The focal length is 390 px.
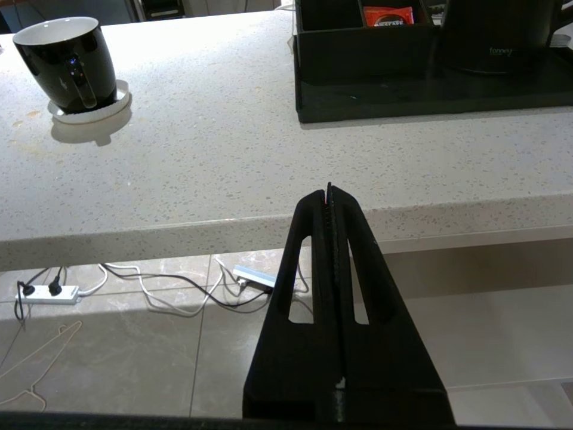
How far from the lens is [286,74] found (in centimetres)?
52.7

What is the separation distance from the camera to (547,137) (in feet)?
1.251

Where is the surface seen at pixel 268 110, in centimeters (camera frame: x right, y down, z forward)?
(-2.1, -12.5, 45.8)

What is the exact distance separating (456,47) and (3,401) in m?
1.419

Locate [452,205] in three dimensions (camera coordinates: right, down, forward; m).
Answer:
(0.142, -0.008, 0.322)

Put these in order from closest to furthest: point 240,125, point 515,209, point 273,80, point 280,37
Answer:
point 515,209 < point 240,125 < point 273,80 < point 280,37

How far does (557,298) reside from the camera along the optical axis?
67.2 centimetres

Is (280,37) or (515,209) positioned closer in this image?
(515,209)

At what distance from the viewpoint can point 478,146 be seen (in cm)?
37.6

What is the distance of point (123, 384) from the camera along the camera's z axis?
1106 mm

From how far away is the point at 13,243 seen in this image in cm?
32.6

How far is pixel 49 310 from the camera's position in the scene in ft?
4.287

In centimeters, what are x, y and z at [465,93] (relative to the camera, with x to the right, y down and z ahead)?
(21.3, -14.5, 45.0)

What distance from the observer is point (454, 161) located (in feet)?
1.188

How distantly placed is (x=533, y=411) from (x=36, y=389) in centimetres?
132.4

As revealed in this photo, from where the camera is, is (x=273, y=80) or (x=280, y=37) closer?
(x=273, y=80)

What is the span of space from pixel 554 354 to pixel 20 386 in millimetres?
1357

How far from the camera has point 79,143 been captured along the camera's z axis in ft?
1.420

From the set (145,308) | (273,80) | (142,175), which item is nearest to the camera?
(142,175)

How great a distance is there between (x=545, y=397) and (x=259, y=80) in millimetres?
946

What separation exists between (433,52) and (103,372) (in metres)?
1.187

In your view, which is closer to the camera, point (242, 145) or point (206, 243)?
point (206, 243)

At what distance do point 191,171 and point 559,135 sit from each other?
37.4 centimetres
